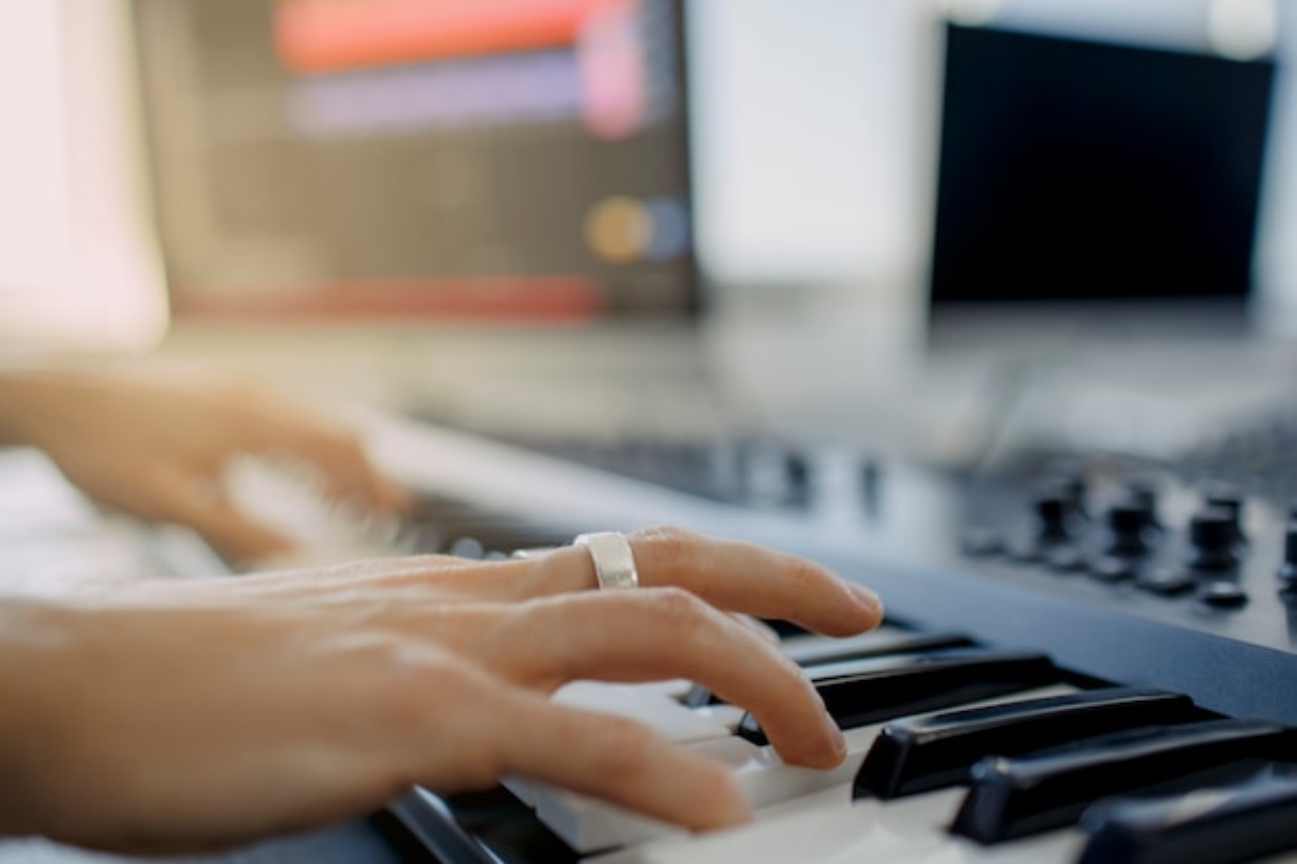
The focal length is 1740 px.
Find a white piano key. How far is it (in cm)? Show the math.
Pixel: (748, 773)
Edge pixels: (550, 827), (1072, 690)
Size in the image = sqrt((1072 - 550)^2 + (827 - 690)^2) = 540 px
Real size: about 11.1 cm
Depth = focal length * real size / size in the image = 1740 * 11.1 / 540 = 35.8 cm
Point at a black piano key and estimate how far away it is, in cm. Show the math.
Pixel: (1003, 734)
Edge pixels: (858, 771), (1186, 697)
Size in the image = sqrt((1186 - 858)^2 + (771 - 697)^2) = 336 px
Real size: about 7.1 cm
Depth = focal length * real size / size in the image = 1740 * 7.1 / 336 = 36.8 cm
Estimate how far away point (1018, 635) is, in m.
0.437
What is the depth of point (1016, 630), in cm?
43.7
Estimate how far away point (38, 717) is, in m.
0.330
